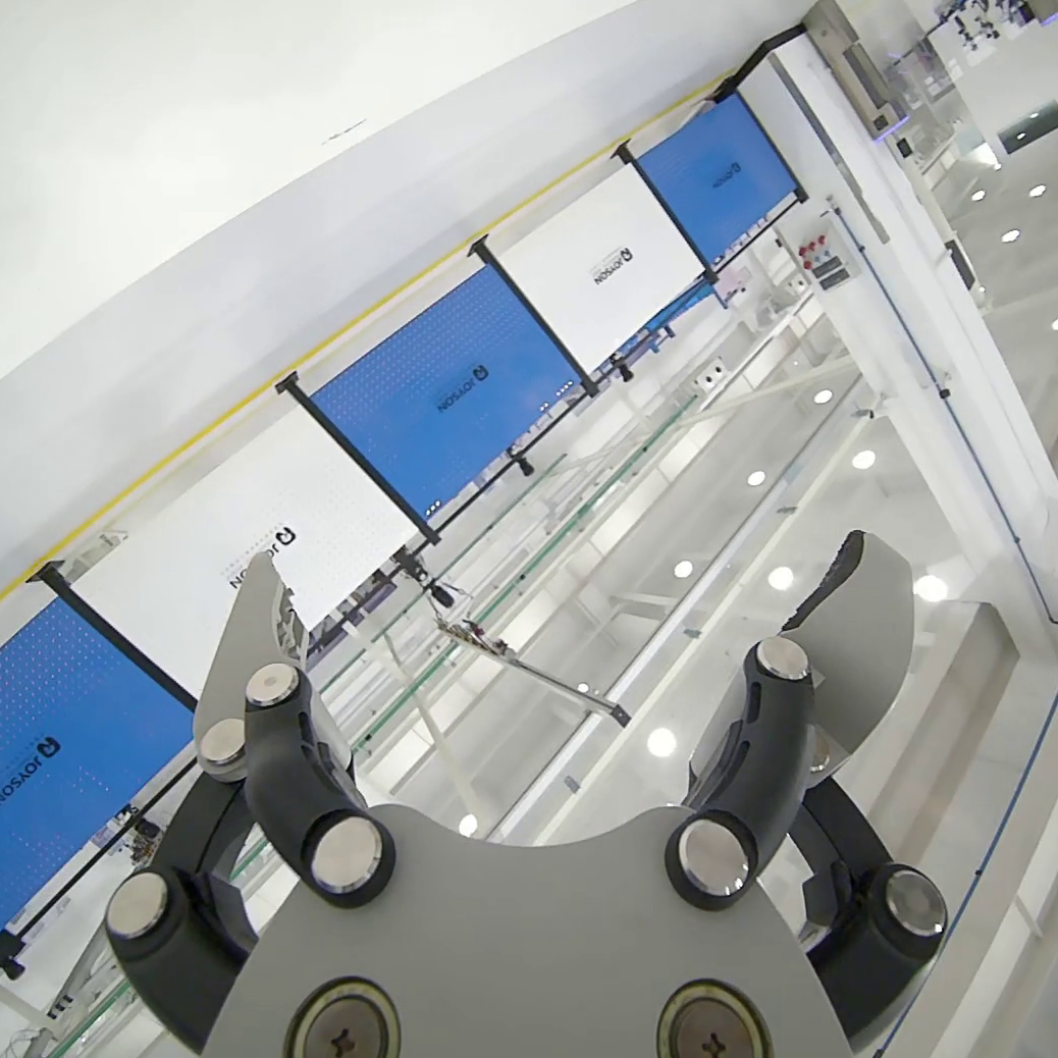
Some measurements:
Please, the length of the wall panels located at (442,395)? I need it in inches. 43.2 in
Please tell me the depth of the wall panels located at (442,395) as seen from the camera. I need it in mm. 2456 mm
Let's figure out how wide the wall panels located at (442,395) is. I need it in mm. 767 mm
